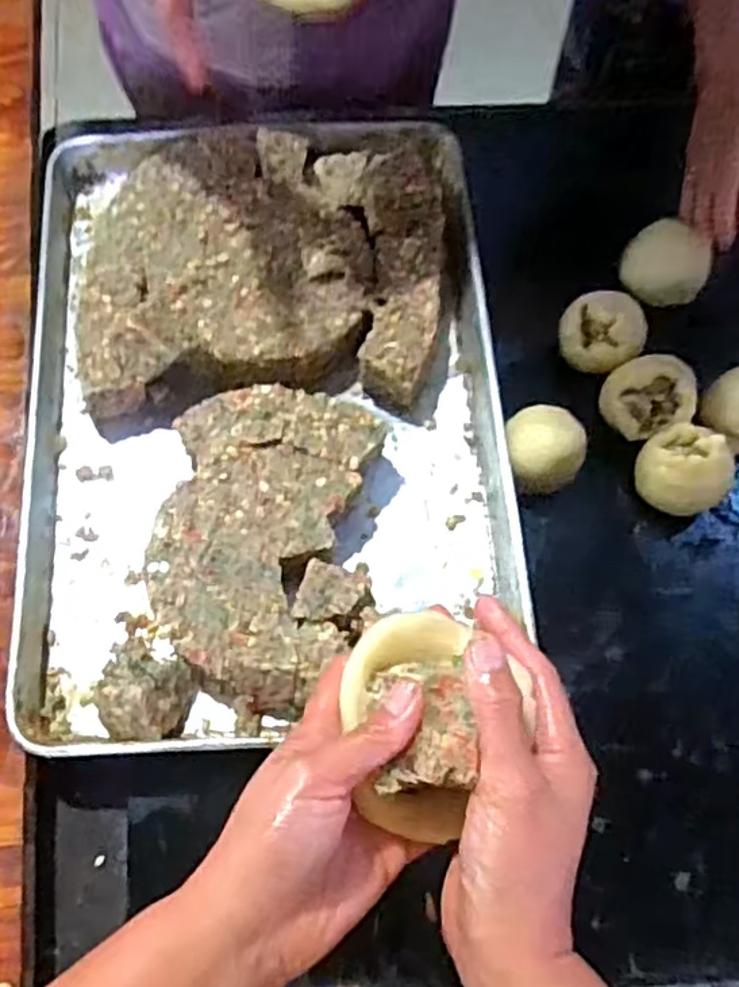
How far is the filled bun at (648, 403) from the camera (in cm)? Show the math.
Edges: (598, 399), (698, 399)
Physical span ≈ 8.6 cm
Span in the image = 698 − 598 = 100 px
Focal length ≈ 800 px
Depth = focal length × physical span / span in the image = 800 × 8.6 / 100 = 68.8 cm
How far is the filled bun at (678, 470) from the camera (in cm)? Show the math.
Edges: (633, 470), (735, 470)
Physical span ≈ 8.6 cm
Span in the image = 735 − 633 = 102 px
Depth = focal length × physical span / span in the image = 800 × 8.6 / 102 = 67.5 cm
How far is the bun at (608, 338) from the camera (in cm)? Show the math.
Edges: (557, 332), (647, 332)
Physical span ≈ 8.2 cm
Span in the image = 647 − 557 = 90 px
Depth = focal length × physical span / span in the image = 800 × 8.2 / 90 = 72.9 cm
